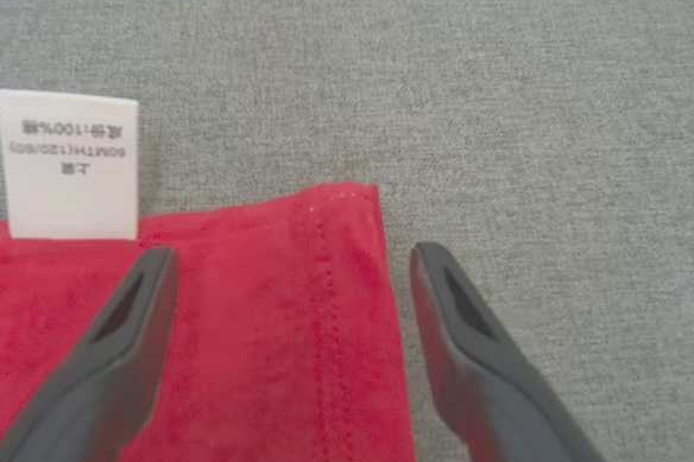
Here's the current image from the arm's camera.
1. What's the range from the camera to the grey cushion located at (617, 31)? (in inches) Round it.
7 in.
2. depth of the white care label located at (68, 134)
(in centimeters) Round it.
11 cm.
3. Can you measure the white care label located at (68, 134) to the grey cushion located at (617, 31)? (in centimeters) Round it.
16 cm.
